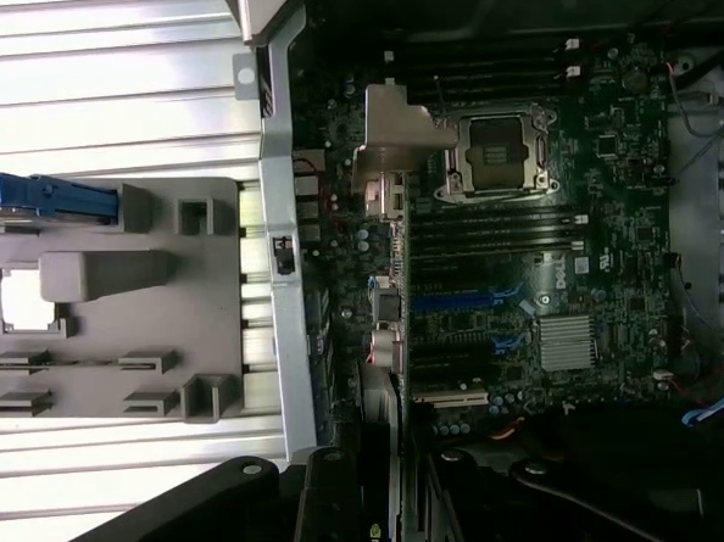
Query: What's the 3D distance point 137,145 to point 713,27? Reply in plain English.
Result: The estimated distance from point 713,27 to point 137,145 is 480 mm.
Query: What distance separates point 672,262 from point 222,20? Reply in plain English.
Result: The distance separating point 672,262 and point 222,20 is roughly 419 mm.
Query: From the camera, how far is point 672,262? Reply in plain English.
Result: Point 672,262 has a depth from the camera of 387 mm.
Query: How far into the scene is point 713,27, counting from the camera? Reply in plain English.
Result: The distance between the lens and point 713,27 is 387 mm.
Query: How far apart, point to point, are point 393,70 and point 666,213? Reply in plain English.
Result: As the crow flies, point 393,70 to point 666,213 is 254 mm.
